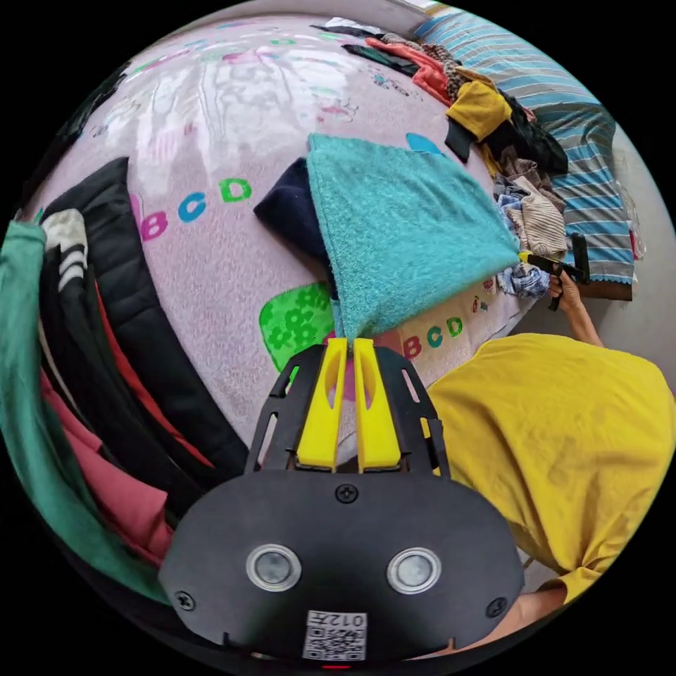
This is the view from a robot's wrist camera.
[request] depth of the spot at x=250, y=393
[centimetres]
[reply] ~21.7 cm
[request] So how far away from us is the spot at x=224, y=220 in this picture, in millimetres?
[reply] ~179 mm
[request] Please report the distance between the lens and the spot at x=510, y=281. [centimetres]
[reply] ~44.5 cm
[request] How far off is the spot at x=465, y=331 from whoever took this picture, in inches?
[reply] ~14.5 in
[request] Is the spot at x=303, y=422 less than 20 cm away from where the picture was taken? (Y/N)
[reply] Y
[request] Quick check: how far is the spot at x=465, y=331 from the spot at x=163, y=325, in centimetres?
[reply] ~50.5 cm
